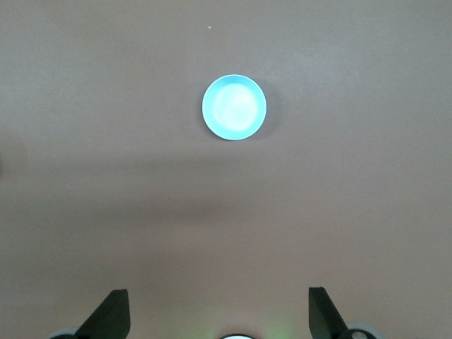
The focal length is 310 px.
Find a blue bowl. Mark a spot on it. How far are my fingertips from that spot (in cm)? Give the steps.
Where the fingertips would meet: at (219, 292), depth ≈ 16.4 cm
Blue bowl: at (233, 109), depth ≈ 60.2 cm
Ahead = object depth - fingertip depth = 60.2 - 16.4 = 43.8 cm
Right of the fingertips ≈ 0.0 cm
Down from the fingertips ≈ -20.3 cm
Distance = √(ahead² + right² + down²) = √(43.8² + 0.0² + (-20.3)²) = 48.3 cm
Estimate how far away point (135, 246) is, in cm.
69.7
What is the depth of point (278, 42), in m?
0.576
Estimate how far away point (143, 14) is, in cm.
57.5
